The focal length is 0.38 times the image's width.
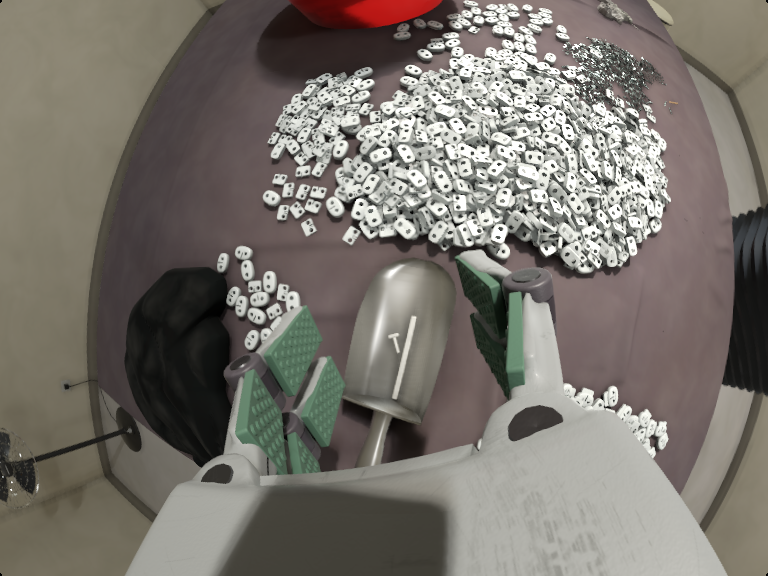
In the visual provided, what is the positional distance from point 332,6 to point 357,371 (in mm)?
421

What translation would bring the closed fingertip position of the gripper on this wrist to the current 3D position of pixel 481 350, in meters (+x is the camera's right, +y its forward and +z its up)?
(0.041, 0.002, -0.006)

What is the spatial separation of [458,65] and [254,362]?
1.146 ft

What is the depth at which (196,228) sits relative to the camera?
0.985ft

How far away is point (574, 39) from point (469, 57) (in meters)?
0.19

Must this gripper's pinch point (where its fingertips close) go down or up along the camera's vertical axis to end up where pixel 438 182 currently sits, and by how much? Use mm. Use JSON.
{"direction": "up", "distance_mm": 115}

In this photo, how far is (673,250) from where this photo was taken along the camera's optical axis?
0.21m

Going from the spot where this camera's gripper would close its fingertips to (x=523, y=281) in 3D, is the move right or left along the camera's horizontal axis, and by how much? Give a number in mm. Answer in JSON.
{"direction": "right", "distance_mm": 35}

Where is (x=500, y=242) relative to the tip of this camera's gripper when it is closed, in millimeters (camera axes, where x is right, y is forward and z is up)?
(93, 102, 62)

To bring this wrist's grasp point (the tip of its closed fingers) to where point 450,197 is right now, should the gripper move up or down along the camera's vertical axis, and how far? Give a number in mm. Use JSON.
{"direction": "up", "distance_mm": 104}

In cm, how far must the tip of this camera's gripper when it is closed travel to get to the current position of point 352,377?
12.9

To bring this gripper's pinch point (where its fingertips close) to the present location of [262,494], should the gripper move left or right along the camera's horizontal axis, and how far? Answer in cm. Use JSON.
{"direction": "left", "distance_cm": 2.4}

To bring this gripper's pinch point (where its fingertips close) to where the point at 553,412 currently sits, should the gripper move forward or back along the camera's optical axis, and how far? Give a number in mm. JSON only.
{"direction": "back", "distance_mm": 94}

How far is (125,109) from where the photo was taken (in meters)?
1.15

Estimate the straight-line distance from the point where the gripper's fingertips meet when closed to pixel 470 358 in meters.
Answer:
0.14

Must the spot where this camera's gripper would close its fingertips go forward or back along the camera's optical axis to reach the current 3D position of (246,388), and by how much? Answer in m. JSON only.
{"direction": "back", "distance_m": 0.053}

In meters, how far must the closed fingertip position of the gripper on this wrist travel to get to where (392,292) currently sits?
0.13

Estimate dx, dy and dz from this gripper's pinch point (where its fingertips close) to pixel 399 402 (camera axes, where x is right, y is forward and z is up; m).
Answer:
(0.009, 0.116, -0.079)

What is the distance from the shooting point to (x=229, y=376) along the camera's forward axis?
85mm

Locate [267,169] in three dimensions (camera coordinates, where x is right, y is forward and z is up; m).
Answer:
(-0.131, 0.288, 0.134)
